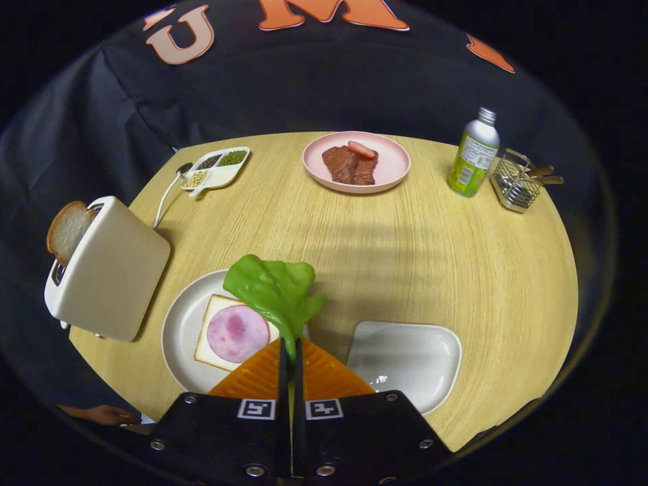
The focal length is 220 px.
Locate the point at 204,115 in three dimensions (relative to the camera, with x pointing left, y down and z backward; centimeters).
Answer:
(45.1, -60.4, -65.6)

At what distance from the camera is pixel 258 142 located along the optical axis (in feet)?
1.714

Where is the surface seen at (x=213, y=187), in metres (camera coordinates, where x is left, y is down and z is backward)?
(0.235, -0.141, -0.425)

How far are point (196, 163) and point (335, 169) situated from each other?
0.373m

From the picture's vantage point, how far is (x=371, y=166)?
37.8 centimetres

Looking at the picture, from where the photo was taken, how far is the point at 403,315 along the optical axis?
24.4 cm

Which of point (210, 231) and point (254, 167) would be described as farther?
point (254, 167)

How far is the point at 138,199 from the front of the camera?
0.470 m

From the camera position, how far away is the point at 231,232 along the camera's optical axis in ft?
1.133

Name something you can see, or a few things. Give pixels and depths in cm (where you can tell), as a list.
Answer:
- green lettuce leaf [273,289]
- green bottle [473,156]
- wire basket [518,182]
- round pink ham slice [237,332]: 21.4 cm
- white tray [407,358]: 20.8 cm
- round wooden table [449,250]: 28.4 cm

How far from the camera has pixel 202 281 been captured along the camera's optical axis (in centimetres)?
26.4

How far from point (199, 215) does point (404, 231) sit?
368 millimetres

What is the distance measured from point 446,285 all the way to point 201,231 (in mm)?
404

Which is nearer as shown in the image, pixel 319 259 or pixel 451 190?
pixel 319 259

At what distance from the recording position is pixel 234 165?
43.5 cm

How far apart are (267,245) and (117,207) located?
23.7cm

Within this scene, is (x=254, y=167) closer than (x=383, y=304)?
No

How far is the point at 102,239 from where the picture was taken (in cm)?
17.6
